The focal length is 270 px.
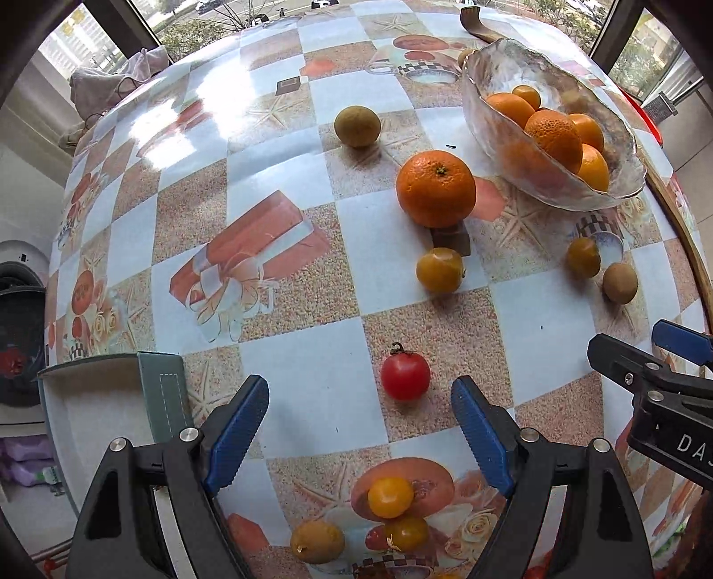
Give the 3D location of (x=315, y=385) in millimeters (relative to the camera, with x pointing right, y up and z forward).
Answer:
(-21, -39, 127)

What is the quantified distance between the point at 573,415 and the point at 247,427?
6.44 inches

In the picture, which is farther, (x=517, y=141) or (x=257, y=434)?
(x=257, y=434)

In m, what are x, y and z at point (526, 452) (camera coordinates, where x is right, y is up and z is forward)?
(0.049, -0.044, 0.061)

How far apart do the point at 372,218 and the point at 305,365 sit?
81mm

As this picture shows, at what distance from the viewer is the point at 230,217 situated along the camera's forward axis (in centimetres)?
14.6

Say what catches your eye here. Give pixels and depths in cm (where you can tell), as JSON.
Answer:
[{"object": "red tomato", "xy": [405, 373], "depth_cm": 10.8}, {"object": "grey-green box", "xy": [112, 401]}]

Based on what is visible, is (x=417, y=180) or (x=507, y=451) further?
(x=417, y=180)

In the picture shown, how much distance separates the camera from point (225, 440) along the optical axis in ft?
0.23

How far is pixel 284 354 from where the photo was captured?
131mm

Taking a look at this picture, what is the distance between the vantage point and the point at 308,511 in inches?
4.56

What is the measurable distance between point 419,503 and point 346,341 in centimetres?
9.4

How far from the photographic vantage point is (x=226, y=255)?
14.2 cm

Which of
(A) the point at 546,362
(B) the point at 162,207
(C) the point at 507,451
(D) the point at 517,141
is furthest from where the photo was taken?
(B) the point at 162,207

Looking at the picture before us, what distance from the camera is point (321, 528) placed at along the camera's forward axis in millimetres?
102

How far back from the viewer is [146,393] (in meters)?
0.10

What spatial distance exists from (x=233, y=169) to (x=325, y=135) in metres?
0.06

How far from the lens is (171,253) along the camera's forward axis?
147 millimetres
